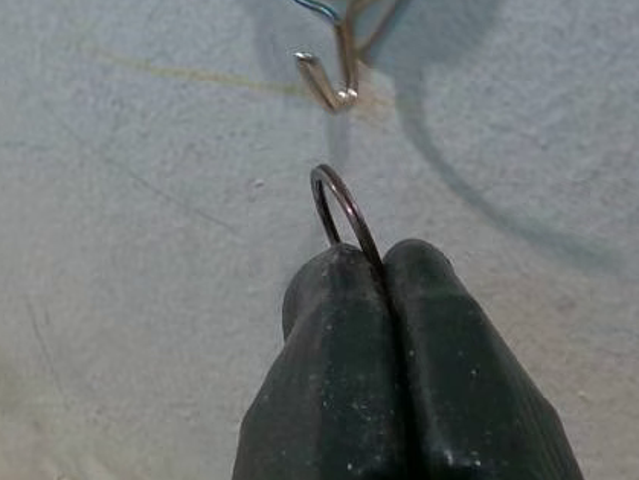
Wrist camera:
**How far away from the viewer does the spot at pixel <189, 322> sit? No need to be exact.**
21 cm.

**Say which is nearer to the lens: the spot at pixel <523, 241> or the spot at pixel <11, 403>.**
The spot at pixel <523, 241>.

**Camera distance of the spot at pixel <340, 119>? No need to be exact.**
15 cm.

